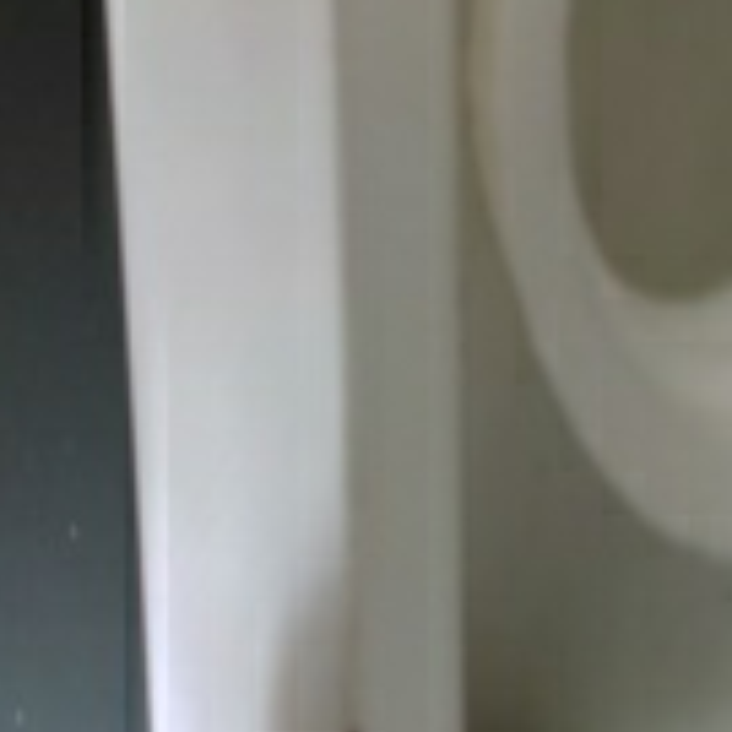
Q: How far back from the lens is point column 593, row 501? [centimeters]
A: Approximately 7.7 cm.
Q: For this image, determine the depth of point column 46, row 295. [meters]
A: 0.113 m from the camera.
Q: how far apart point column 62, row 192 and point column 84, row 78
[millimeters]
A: About 9 mm, straight-line.
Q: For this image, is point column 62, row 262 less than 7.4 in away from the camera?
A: yes
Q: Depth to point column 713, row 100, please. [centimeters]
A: The camera is 7.4 cm from point column 713, row 100.
